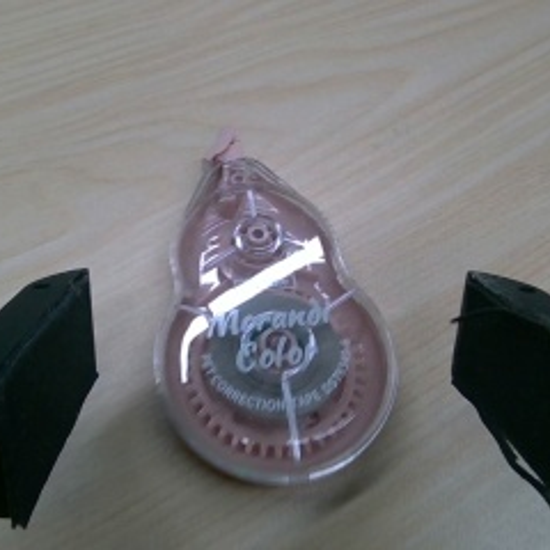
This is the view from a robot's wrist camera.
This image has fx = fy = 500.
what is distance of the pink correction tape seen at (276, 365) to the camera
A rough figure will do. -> 10 cm
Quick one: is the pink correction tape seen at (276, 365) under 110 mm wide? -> yes
